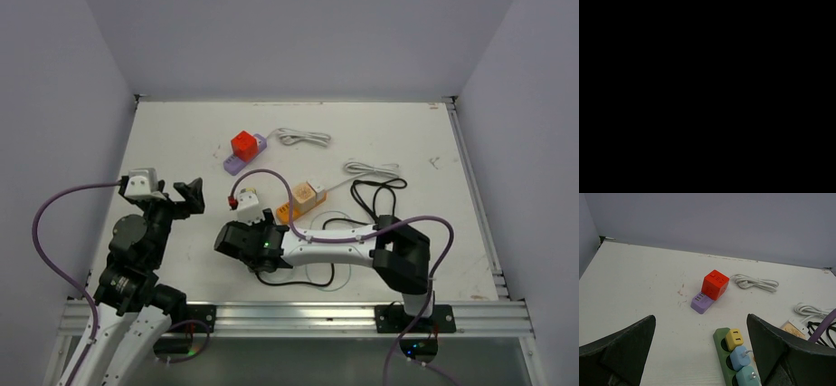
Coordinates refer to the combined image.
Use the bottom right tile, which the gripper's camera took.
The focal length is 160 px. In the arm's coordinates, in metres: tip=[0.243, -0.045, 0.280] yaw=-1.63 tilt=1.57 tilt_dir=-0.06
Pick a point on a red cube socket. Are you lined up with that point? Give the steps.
Red cube socket: at (715, 284)
Spot straight below the gripper: (680, 382)
Error right in the picture ≈ 0.067 m
Error up in the picture ≈ 0.231 m
Picture right, in the arm's axes = (cos(yaw), sin(yaw)) = (cos(-1.63), sin(-1.63)) = (-0.059, -0.998)
Picture up, in the arm's axes = (-sin(yaw), cos(yaw)) = (0.998, -0.059)
Move = error right * picture right + error up * picture up = 0.067 * (-0.059, -0.998) + 0.231 * (0.998, -0.059) = (0.227, -0.080) m
Goal = tip + move = (0.243, -0.045) + (0.227, -0.080) = (0.470, -0.125) m
Distance to move = sqrt(0.227^2 + (-0.080)^2) = 0.241 m
Lined up (within 0.02 m)? 0.241 >= 0.02, so no
